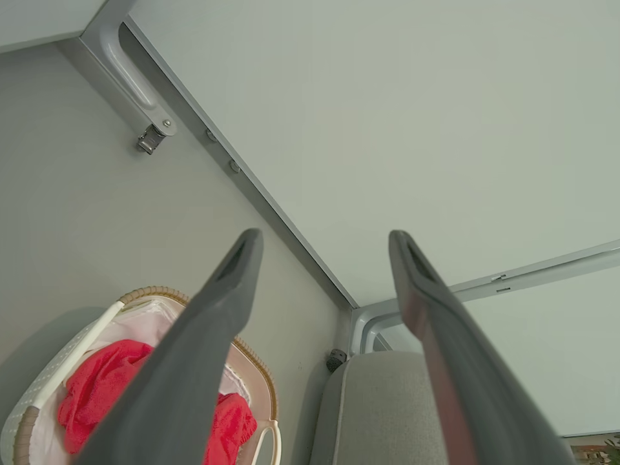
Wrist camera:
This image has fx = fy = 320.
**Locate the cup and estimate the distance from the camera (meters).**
Not in this picture

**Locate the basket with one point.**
(155, 292)

